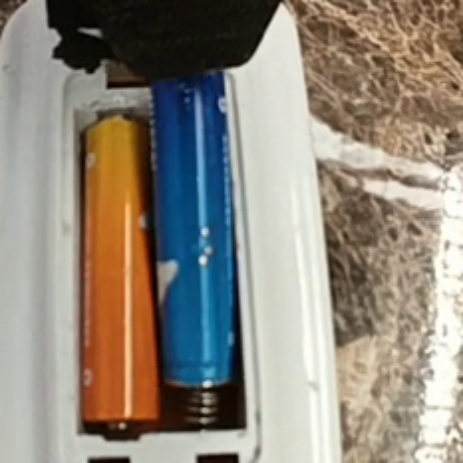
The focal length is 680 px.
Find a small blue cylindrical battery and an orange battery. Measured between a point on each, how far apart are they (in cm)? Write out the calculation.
Small blue cylindrical battery: at (191, 126), depth ≈ 8.9 cm
Orange battery: at (118, 275), depth ≈ 8.9 cm
Offset across the image ≈ 2.2 cm
Depth offset = 8.9 - 8.9 = 0.0 cm
Straight-line distance = sqrt(offset across the image^2 + depth offset^2) = sqrt(2.2^2 + 0.0^2) = 2.2 cm
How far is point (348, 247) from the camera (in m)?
0.11
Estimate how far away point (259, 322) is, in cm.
8.7
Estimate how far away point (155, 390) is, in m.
0.09
